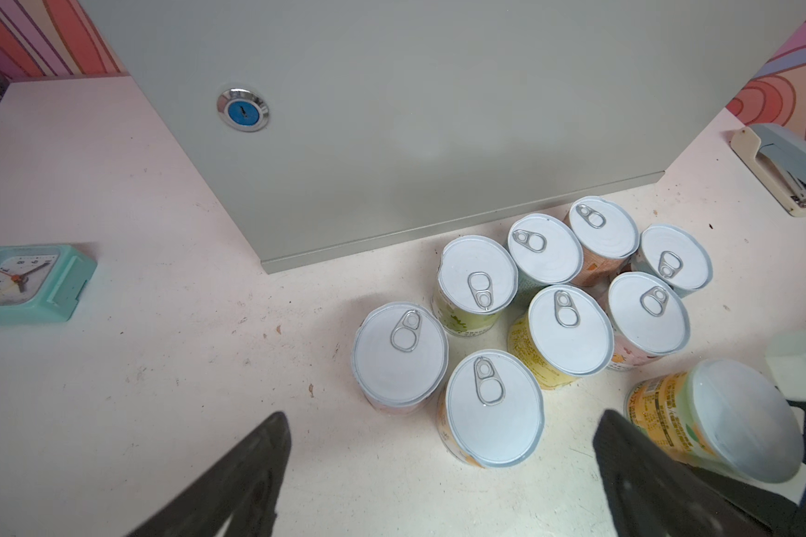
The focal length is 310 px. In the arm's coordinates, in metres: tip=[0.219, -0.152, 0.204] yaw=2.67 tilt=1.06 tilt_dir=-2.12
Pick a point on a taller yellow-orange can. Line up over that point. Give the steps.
Taller yellow-orange can: pixel (668, 415)
Going straight down, the gripper lands at: (404, 461)
Gap right in the image ≈ 0.209 m
Gap up in the image ≈ 0.027 m
Image right, in the arm's axes = (cos(yaw), sin(yaw)) = (cos(2.67), sin(2.67)) = (-0.891, 0.454)
Image up, in the arm's axes = (-sin(yaw), cos(yaw)) = (-0.454, -0.891)
Move = gap right · image right + gap up · image up = 0.209 · (-0.891, 0.454) + 0.027 · (-0.454, -0.891) = (-0.198, 0.071) m
Target = tip + move = (0.219, -0.152) + (-0.198, 0.071) = (0.021, -0.081) m
Length of the move = √((-0.198)² + 0.071²) = 0.210 m
Lined up before moving (within 0.02 m)? 0.210 ≥ 0.02, so no
